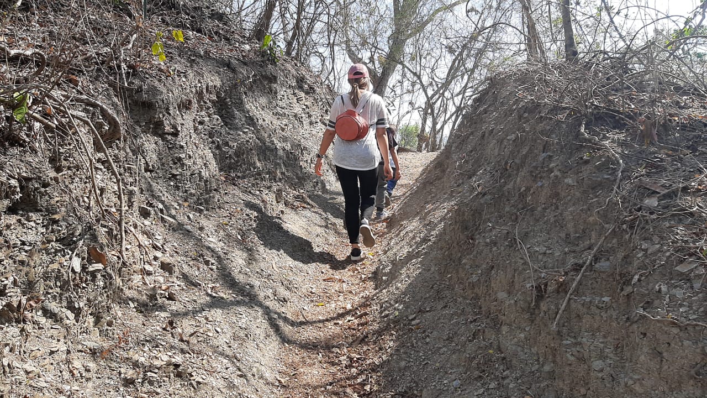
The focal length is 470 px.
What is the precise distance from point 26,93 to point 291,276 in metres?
2.76

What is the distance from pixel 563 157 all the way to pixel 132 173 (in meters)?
3.73

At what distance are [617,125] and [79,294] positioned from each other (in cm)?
428

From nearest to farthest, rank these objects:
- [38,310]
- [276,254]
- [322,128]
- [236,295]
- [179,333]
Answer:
[38,310] → [179,333] → [236,295] → [276,254] → [322,128]

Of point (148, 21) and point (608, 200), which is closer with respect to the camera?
point (608, 200)

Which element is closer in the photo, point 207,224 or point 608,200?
point 608,200

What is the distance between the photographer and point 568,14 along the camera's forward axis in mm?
5496

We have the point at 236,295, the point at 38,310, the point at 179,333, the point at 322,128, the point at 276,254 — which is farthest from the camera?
the point at 322,128

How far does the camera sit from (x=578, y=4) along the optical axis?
17.6ft

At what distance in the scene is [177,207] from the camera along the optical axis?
4.52 meters

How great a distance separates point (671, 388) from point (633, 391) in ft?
0.56

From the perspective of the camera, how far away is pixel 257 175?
6.01 metres

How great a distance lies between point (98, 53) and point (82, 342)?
3026 millimetres

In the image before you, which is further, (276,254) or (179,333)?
(276,254)

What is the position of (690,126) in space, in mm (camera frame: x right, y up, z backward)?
(2646, 566, -3703)

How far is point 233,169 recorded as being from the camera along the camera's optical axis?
576cm

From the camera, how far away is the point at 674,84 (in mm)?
4164

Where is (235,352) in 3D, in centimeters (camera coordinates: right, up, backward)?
(-87, -113, -349)

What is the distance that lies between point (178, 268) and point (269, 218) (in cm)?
172

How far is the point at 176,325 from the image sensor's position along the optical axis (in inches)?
134

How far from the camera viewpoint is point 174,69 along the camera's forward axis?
538 centimetres

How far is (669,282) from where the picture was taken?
2.57m

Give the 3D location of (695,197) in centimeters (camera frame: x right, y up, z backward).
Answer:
(213, 1, -294)
